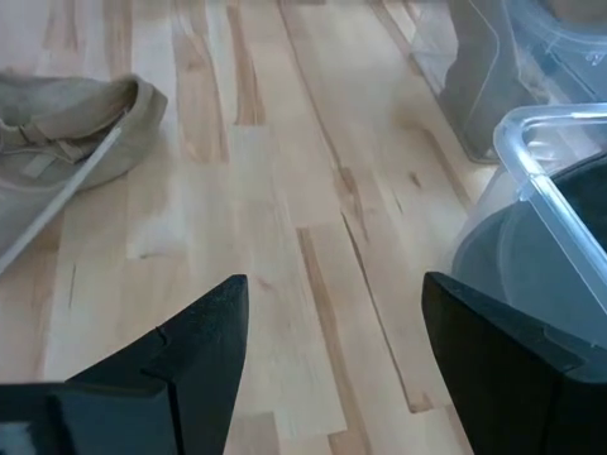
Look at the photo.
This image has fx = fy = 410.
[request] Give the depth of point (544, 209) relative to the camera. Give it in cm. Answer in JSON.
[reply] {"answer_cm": 19.1}
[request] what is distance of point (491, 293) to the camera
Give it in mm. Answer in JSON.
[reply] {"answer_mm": 273}
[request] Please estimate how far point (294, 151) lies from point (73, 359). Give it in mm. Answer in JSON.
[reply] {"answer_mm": 248}
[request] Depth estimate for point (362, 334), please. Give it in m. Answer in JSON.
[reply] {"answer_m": 0.296}
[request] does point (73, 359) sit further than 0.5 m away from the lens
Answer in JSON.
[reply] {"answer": false}
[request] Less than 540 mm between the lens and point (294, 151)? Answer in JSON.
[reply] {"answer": true}
